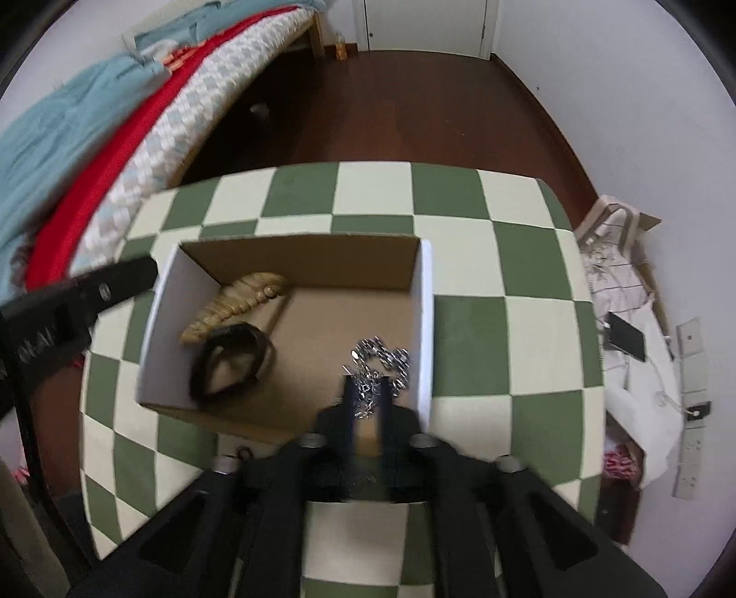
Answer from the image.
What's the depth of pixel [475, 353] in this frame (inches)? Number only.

8

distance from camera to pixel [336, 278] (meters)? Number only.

0.21

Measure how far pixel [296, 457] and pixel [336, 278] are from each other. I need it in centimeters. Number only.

16

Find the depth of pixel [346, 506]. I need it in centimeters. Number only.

17

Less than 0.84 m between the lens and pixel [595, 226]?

yes

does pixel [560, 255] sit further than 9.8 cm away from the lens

yes

